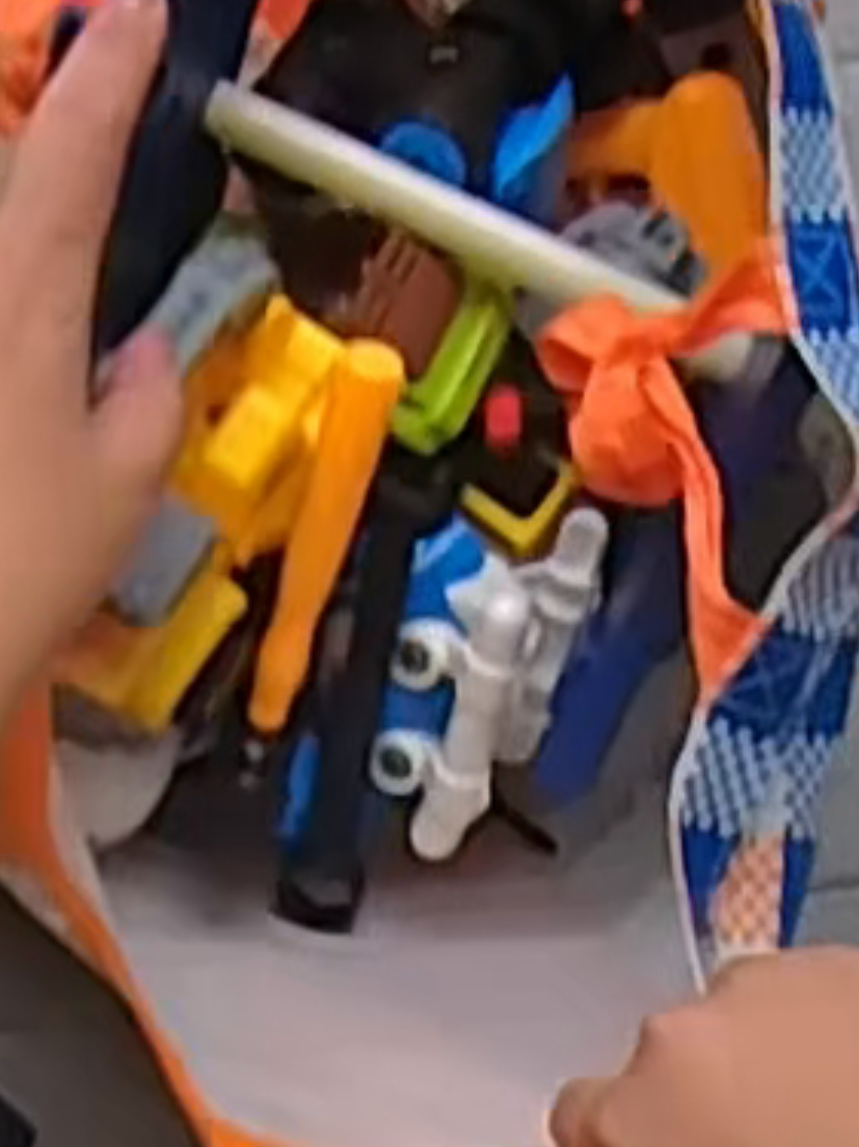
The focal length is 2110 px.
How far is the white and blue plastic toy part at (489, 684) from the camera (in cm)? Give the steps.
Endpoints: (582, 505), (431, 864)
Actual size ≈ 12.0 cm
Size in pixels = √((582 − 431)² + (864 − 505)²) = 389 px
Depth = focal length × actual size ÷ size in pixels = 2110 × 12.0 ÷ 389 = 65.1 cm
